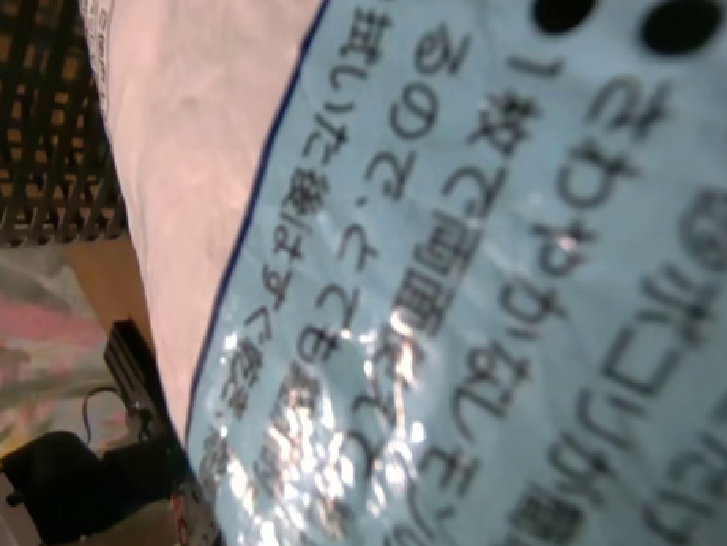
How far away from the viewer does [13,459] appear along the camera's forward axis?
45.2 cm

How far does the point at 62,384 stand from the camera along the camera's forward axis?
1.139 metres

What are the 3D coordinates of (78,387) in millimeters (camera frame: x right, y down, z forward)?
(-670, 268, 1173)

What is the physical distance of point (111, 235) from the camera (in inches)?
18.83

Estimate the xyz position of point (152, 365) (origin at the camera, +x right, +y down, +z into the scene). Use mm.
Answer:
(-257, 112, 613)

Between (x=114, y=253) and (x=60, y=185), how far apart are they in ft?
0.939

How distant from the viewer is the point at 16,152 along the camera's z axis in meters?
0.366

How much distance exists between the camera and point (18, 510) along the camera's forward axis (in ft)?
1.376

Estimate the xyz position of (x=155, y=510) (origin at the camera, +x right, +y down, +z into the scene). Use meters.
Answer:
(-0.210, 0.239, 0.507)

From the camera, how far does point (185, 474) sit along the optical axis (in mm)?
519

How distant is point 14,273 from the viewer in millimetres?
916

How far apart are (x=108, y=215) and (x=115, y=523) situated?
0.937 ft

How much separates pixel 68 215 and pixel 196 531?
32.0 cm

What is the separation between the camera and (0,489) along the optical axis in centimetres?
43.5

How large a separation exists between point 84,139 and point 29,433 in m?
1.082

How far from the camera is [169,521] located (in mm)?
517

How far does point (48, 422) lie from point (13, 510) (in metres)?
0.908
